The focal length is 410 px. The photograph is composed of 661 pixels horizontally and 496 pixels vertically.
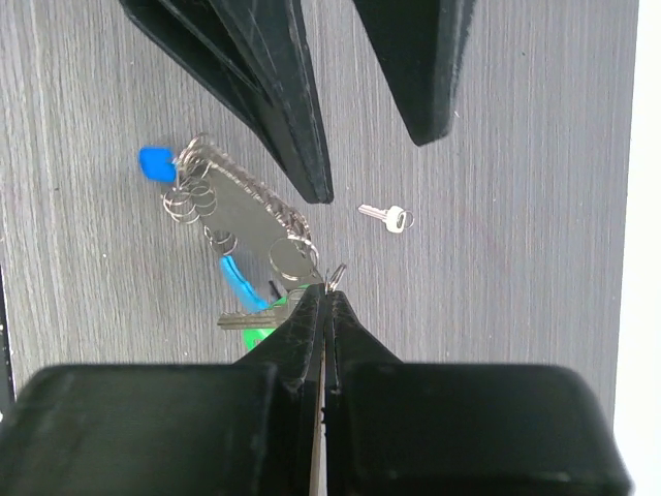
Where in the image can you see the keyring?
(243,207)

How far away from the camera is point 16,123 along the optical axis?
0.248 meters

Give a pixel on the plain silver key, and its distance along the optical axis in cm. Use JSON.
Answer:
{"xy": [384, 216], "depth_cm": 37.7}

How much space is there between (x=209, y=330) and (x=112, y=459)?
29.9 centimetres

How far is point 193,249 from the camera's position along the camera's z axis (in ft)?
0.994

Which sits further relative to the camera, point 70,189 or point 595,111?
point 595,111

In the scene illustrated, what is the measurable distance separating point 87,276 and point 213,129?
13.6 cm

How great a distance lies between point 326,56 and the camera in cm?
33.6

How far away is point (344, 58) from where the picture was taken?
34.4 cm

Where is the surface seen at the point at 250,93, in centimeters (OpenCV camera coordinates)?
(-2.2, -4.2, 10.9)

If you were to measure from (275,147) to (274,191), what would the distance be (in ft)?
0.673

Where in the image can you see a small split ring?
(334, 276)

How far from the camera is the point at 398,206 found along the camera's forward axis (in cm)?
38.3

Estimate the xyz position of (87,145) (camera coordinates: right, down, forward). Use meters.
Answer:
(-0.163, -0.068, 0.266)

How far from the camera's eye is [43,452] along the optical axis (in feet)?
0.098

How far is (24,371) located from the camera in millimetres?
261

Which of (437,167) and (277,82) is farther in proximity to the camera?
(437,167)

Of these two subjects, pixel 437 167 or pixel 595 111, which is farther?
pixel 595 111

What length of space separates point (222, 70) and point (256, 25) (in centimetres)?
4.4

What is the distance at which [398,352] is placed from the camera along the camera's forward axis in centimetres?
39.9

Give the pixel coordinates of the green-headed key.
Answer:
(251, 333)
